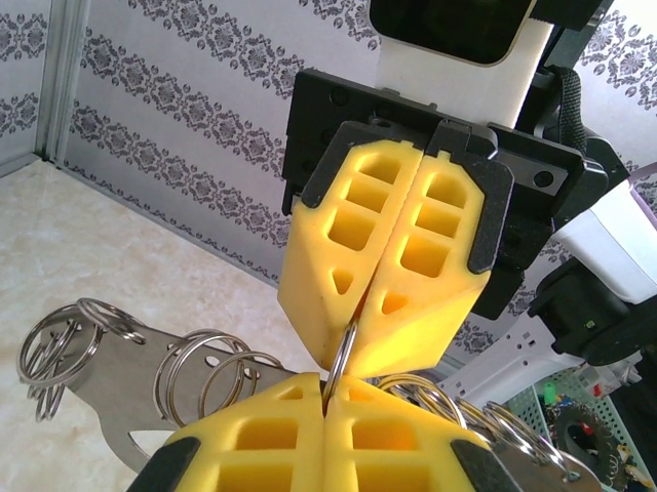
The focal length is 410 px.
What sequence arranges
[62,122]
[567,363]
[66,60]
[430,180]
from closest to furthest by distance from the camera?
1. [430,180]
2. [567,363]
3. [66,60]
4. [62,122]

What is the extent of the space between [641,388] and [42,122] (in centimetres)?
175.7

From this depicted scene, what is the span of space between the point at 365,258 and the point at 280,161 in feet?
2.161

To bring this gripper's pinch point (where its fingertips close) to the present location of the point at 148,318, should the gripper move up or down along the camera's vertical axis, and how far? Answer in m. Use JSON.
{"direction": "down", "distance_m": 0.068}

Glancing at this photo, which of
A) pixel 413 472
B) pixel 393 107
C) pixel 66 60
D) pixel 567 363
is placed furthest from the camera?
pixel 66 60

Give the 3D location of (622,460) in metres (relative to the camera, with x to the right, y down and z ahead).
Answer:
(0.603, 0.424, 0.801)

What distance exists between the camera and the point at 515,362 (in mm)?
470

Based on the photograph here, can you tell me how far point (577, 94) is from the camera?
0.665 ft

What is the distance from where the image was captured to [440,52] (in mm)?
119

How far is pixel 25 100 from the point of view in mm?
676

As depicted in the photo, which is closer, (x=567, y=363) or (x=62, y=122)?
(x=567, y=363)

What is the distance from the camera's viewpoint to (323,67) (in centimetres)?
63.3

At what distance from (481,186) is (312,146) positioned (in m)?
0.066

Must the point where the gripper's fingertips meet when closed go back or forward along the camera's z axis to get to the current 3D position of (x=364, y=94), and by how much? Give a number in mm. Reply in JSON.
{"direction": "forward", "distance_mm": 42}

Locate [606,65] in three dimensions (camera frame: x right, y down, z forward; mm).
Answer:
(404, -262, 567)

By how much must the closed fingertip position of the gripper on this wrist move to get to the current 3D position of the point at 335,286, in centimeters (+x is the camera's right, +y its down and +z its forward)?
(0.2, -2.5, 0.2)

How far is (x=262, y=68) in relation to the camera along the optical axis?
65.0 cm

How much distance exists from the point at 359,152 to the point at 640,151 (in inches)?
27.90

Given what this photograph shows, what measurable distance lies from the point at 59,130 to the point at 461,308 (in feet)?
2.872

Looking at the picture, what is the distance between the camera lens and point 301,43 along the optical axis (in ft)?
2.035

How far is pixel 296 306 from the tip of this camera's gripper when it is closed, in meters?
0.024

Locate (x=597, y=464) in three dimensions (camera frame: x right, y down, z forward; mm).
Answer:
(538, 420, 777)

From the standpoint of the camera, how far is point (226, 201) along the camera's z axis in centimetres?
79.1

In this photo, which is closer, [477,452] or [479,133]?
[477,452]

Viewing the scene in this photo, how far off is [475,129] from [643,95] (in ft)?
2.108

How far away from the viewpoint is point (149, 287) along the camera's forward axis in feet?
2.103

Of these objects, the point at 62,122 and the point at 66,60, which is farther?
the point at 62,122
